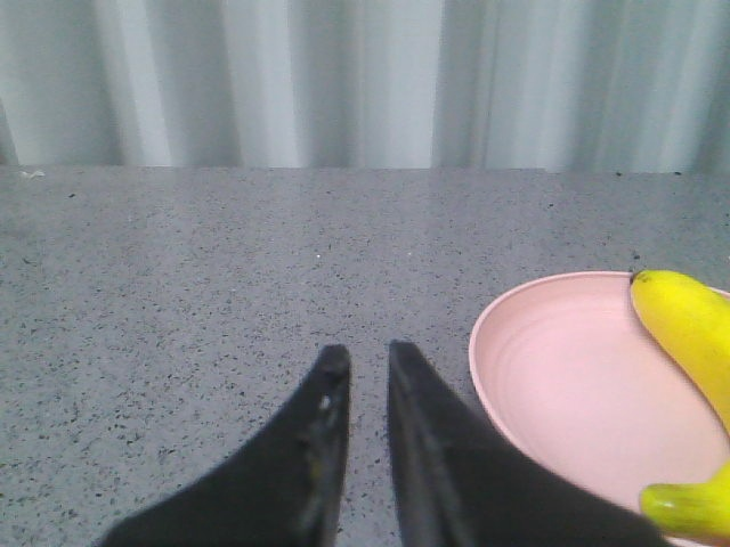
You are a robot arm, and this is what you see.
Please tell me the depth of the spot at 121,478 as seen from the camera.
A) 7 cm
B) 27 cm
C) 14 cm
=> B
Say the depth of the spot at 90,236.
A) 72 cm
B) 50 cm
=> B
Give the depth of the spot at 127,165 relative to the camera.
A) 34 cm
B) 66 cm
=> B
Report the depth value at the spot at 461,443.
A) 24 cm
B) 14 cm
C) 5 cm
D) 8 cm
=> D
